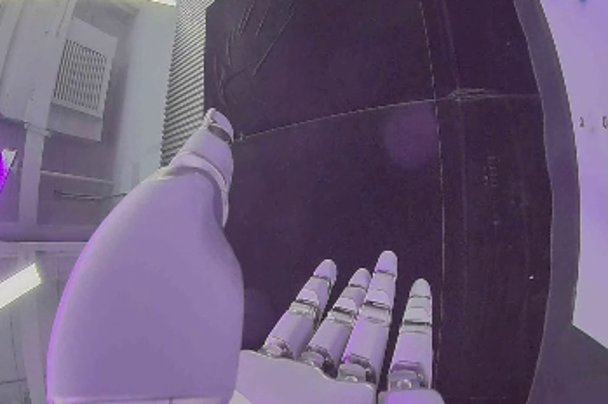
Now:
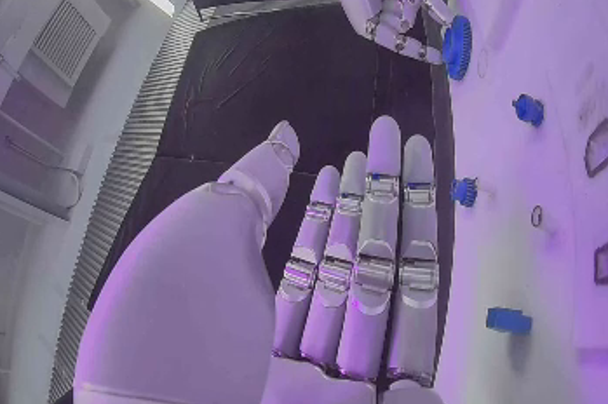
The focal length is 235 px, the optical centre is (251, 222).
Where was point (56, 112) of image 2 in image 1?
[94, 147]
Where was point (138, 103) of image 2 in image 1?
[170, 103]
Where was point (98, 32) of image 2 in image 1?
[108, 55]
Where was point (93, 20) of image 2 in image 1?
[100, 46]
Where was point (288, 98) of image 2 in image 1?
[324, 37]
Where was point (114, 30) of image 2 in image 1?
[123, 46]
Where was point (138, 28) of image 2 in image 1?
[146, 32]
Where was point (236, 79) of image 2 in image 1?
[264, 37]
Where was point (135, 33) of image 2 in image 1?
[144, 39]
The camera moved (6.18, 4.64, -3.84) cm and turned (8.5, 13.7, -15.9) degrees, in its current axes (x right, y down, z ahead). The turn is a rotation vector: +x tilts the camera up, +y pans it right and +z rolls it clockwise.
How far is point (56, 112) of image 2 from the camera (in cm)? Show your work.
Match in image 1: (94, 147)
Lens distortion: too large to triangulate
Depth by eye ≈ 139.5 cm
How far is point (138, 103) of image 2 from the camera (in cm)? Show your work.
Match in image 1: (170, 103)
Lens distortion: too large to triangulate
Depth by eye ≈ 143.0 cm
